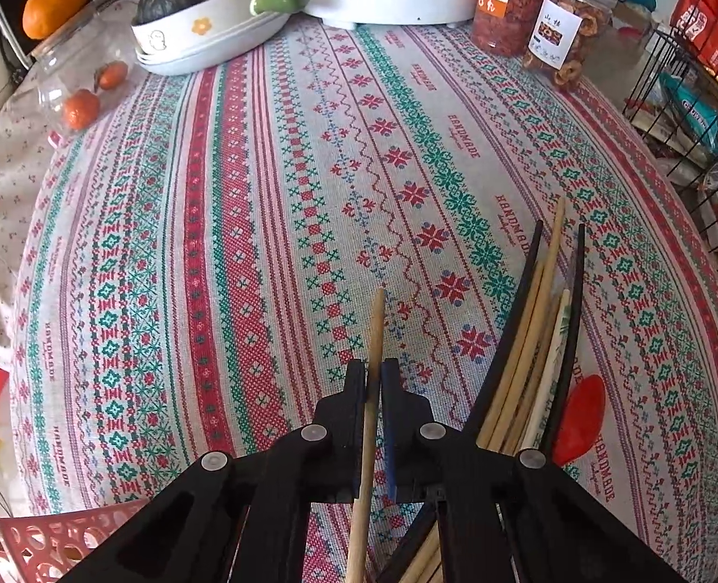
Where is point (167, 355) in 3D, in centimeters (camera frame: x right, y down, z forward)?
(-10.0, 3.3, 14.4)

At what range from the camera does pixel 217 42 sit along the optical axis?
196mm

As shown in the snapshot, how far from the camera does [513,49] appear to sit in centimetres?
21.3

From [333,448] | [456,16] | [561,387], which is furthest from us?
[456,16]

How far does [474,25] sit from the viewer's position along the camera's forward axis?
219mm

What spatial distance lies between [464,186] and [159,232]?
0.184m

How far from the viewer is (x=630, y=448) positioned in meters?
0.111

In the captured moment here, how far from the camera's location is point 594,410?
0.392ft

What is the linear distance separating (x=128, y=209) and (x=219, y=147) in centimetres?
7.6

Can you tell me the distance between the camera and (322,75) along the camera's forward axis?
212mm

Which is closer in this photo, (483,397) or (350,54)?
(483,397)

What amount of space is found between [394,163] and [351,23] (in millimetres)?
201

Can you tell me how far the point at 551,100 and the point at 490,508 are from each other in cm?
28.9

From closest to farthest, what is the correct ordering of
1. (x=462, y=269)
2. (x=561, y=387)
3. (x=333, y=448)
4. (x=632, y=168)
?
1. (x=333, y=448)
2. (x=561, y=387)
3. (x=462, y=269)
4. (x=632, y=168)

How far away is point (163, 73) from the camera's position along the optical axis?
0.708 ft

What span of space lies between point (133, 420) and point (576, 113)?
383mm

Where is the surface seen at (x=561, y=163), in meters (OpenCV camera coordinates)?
(0.138, -0.088, 0.177)

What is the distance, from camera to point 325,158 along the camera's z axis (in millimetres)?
182

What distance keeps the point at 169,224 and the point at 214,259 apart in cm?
4.6

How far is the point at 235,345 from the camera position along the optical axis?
0.477 feet

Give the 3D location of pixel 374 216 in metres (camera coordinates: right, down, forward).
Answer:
(0.008, -0.039, 0.166)

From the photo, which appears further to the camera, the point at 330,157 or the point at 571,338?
the point at 330,157

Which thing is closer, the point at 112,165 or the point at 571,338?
the point at 571,338
